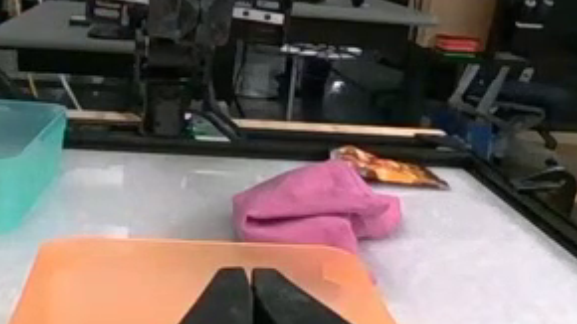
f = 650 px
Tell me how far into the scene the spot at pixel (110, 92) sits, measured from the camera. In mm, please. 1089
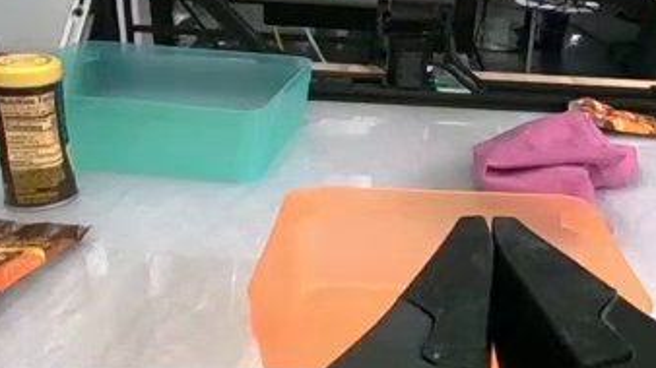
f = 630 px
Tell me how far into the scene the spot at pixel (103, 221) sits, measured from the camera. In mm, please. 494
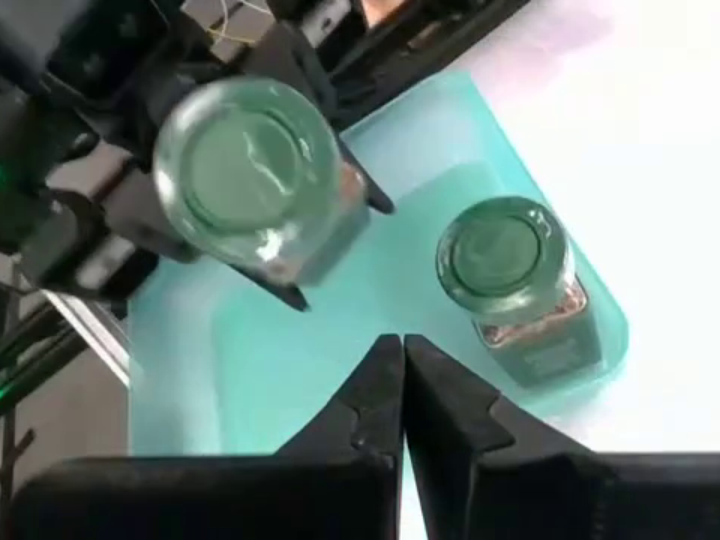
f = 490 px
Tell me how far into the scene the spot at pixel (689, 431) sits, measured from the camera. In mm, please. 213
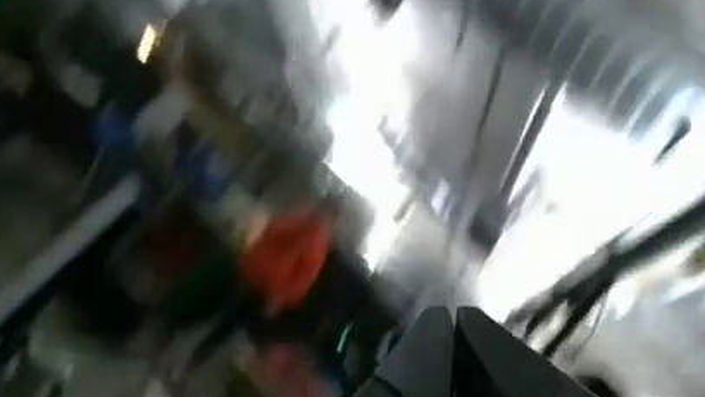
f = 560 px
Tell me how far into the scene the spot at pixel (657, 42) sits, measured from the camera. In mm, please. 1849
